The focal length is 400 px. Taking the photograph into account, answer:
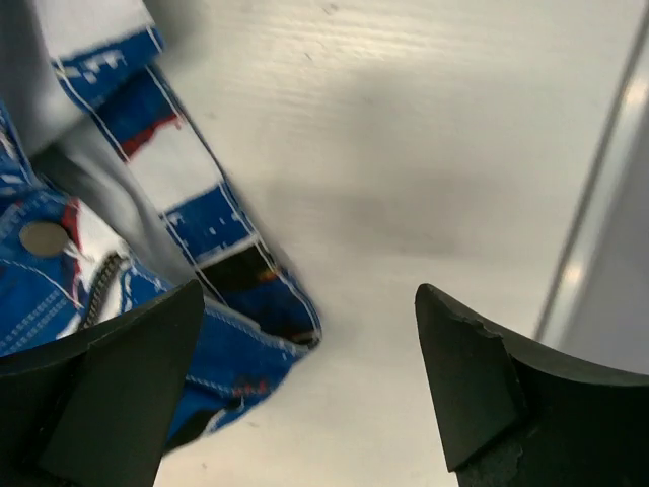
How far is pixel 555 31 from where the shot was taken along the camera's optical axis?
0.162 metres

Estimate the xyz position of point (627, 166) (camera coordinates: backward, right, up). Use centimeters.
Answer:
(-17.8, 13.7, 3.8)

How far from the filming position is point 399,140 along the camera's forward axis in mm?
183

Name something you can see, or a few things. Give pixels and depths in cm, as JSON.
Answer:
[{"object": "trousers", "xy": [203, 213], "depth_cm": 20.1}]

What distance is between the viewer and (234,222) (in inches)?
7.94

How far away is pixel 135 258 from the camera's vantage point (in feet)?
0.588

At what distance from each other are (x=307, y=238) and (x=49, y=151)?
0.132 m

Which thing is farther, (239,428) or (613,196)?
(239,428)

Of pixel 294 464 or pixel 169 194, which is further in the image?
pixel 294 464

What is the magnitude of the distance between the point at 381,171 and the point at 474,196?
0.151ft

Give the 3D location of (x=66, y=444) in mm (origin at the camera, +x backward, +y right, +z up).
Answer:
(-71, -47, -35)

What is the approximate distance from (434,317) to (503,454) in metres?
0.053

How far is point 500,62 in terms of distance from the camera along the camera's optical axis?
0.168 metres

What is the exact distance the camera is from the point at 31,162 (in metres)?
0.189

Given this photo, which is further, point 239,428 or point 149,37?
point 239,428

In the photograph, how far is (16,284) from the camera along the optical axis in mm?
185

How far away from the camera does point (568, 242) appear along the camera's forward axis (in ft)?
0.641

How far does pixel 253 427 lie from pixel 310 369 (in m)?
0.061
